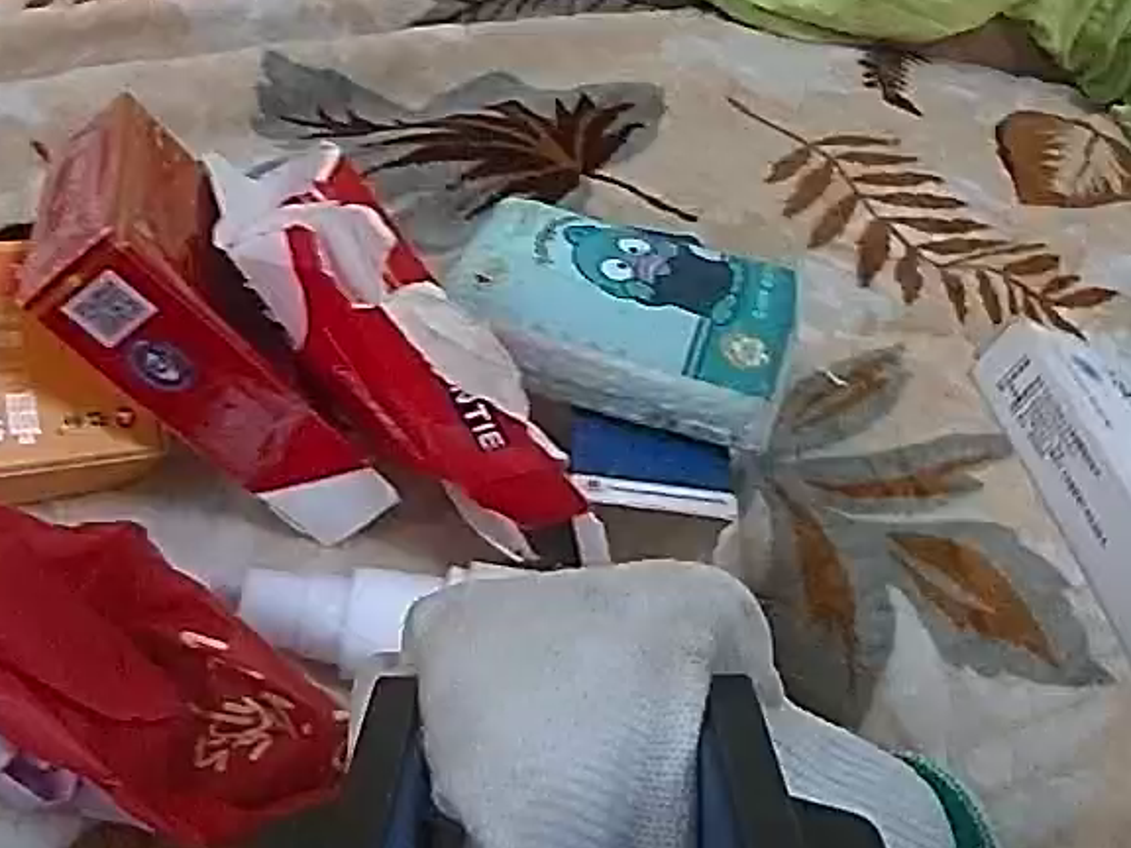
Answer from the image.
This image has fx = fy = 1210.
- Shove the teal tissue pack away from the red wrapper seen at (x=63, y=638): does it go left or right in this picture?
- right
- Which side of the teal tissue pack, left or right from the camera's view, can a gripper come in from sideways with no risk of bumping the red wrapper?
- right
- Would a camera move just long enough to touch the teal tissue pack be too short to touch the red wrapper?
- no
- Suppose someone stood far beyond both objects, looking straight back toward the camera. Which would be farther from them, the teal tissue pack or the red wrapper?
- the red wrapper
